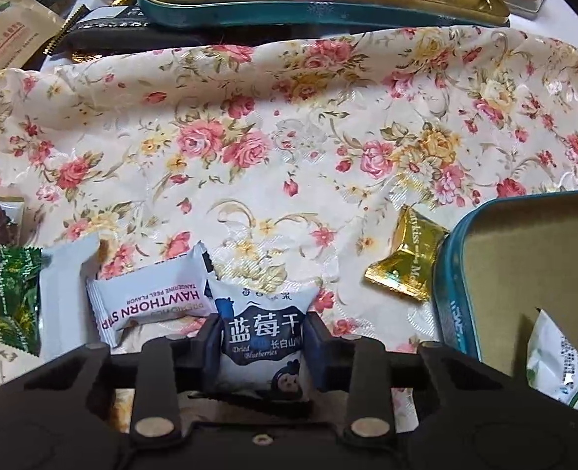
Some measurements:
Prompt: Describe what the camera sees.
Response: A black gripper reaches over a surface covered with a floral cloth, with a white and dark patterned packet at its jaws. Other small wrapped items in green, silver, white and gold lie around it. Teal containers with gold-toned interiors are partly visible at the top and right.

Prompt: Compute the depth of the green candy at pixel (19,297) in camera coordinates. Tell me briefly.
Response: Depth: 151 millimeters.

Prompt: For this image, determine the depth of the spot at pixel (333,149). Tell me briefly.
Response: The camera is 207 millimeters from the spot at pixel (333,149).

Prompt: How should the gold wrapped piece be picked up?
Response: Gently, by its sides, without tearing the wrapper.

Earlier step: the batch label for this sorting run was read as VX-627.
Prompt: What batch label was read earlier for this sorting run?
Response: The batch label was VX-627.

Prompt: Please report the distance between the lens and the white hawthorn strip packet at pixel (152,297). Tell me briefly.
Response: Roughly 160 millimeters.

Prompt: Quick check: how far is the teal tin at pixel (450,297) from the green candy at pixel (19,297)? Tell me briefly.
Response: Around 212 millimeters.

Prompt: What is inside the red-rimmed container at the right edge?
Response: The container's rim is teal, not red, and a small white wrapped item is inside it.

